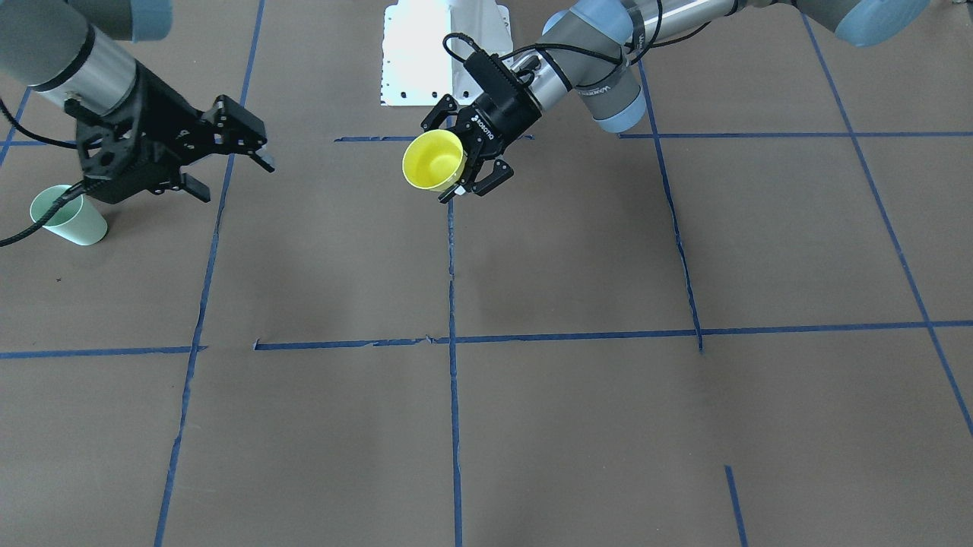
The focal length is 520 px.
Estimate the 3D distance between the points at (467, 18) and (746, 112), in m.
0.584
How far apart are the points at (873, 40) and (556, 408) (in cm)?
69.7
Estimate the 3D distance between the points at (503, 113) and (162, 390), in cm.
64.1
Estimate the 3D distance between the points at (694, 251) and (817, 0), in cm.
40.7
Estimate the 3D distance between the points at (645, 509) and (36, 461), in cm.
85.9
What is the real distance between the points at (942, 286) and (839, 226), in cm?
19.1
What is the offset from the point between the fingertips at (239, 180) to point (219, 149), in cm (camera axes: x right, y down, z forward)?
1.3, -2.0, -7.3
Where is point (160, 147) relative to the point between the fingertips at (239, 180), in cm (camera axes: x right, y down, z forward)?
-1.9, -1.0, -12.3
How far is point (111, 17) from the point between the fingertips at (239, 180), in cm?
19.4
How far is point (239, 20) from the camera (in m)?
1.090
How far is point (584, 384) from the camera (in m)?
0.812
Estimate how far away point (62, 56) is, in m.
0.414
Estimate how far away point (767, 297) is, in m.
0.887
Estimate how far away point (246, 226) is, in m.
0.900
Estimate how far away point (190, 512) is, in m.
0.722
